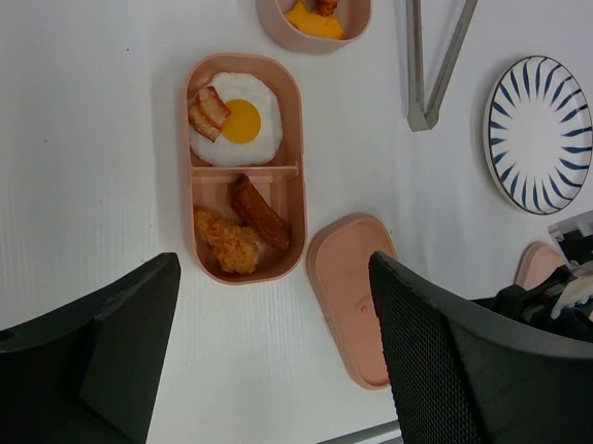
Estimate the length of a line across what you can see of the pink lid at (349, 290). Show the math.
Real size ≈ 15.3 cm
Edge pixels: (345, 362), (354, 214)
Size in pixels = √((354 - 345)² + (362 - 214)²) = 148 px
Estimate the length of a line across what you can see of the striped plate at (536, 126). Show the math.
Real size ≈ 20.1 cm
Edge pixels: (538, 57), (538, 213)
Size in pixels = 213 - 57 = 156 px
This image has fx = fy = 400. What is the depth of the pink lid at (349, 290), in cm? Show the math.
Depth = focal length · real size / size in pixels = 400 · 15.3 / 148 = 41.4 cm
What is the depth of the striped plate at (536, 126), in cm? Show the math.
Depth = focal length · real size / size in pixels = 400 · 20.1 / 156 = 51.5 cm
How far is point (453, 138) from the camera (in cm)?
47.3
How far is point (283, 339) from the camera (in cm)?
39.2
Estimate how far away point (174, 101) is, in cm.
34.9
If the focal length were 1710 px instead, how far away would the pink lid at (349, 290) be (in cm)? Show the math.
Depth = focal length · real size / size in pixels = 1710 · 15.3 / 148 = 176.8 cm
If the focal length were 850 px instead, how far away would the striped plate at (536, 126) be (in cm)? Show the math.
Depth = focal length · real size / size in pixels = 850 · 20.1 / 156 = 109.5 cm
